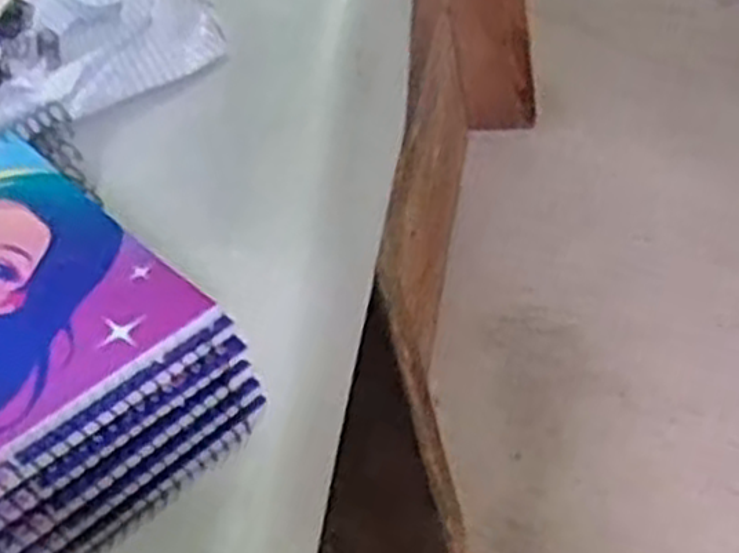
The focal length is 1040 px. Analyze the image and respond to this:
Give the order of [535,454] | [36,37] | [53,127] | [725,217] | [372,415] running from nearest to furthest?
[53,127], [36,37], [372,415], [535,454], [725,217]

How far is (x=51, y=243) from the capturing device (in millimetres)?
418

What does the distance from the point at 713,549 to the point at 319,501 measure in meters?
1.028

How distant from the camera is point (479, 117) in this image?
1.821m

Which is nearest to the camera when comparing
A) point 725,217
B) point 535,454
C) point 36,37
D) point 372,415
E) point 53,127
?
point 53,127

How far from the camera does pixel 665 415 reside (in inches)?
57.02

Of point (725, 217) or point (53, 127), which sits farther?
point (725, 217)

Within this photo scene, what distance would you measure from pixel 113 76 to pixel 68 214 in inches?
4.71

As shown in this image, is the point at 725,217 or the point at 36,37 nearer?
the point at 36,37

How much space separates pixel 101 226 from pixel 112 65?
5.30 inches

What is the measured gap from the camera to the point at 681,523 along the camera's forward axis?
4.517ft

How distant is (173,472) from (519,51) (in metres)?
1.526

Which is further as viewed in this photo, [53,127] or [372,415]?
[372,415]

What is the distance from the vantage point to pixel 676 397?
4.816ft

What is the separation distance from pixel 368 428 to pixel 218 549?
1.912 ft

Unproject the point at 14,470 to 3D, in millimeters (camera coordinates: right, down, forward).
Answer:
(-120, 65, 352)

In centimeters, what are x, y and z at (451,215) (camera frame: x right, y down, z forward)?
(12.7, -9.5, 160.3)

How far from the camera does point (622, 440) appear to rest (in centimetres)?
143.7

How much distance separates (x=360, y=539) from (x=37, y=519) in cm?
68.2

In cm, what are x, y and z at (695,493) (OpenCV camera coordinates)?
(43.5, 28.8, 139.6)

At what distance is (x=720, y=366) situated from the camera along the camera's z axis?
151.4 centimetres

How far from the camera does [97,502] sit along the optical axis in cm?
38.0

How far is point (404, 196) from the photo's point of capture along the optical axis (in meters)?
1.492
